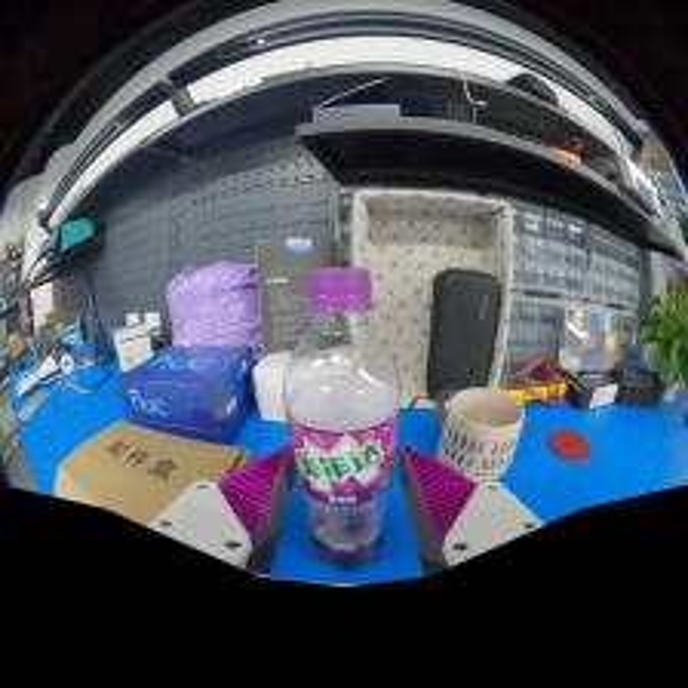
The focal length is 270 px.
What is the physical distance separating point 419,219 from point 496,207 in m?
0.14

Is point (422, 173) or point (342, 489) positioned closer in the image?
point (342, 489)

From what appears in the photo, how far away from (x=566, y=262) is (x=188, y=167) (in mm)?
1072

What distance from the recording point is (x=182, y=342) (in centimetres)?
47.2

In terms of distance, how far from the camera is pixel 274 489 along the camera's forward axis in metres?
0.11

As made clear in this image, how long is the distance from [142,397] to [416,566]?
399 millimetres

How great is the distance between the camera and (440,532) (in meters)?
0.07

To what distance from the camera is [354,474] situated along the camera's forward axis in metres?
0.12

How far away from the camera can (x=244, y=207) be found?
63.1cm

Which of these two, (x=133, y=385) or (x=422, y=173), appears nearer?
(x=133, y=385)

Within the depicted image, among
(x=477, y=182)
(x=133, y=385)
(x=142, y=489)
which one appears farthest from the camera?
(x=477, y=182)

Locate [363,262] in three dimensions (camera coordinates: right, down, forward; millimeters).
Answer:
(30, -125, 404)

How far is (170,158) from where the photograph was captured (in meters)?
0.59

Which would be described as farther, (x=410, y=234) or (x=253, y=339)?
(x=253, y=339)

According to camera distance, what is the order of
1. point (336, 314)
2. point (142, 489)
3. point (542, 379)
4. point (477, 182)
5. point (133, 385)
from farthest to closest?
point (477, 182)
point (542, 379)
point (133, 385)
point (142, 489)
point (336, 314)

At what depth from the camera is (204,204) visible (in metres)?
0.64

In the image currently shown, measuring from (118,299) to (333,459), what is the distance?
3.972 feet

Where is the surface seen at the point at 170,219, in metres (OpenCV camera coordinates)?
(-0.575, -0.406, 0.674)

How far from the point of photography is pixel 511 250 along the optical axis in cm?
33.2

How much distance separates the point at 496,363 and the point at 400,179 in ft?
1.53

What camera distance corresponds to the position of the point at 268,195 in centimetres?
61.2

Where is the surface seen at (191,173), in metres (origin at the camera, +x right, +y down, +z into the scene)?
(-0.486, -0.538, 0.616)

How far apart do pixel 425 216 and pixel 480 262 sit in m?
0.13
